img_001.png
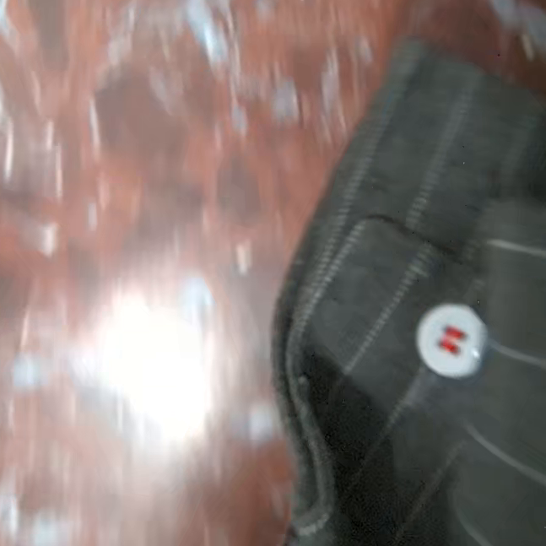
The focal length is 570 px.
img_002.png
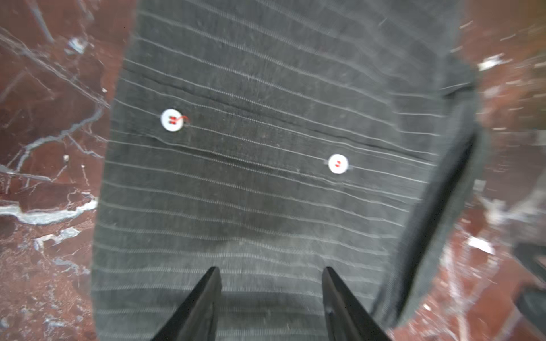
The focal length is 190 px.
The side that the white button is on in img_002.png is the left.
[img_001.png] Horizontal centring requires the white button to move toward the left.
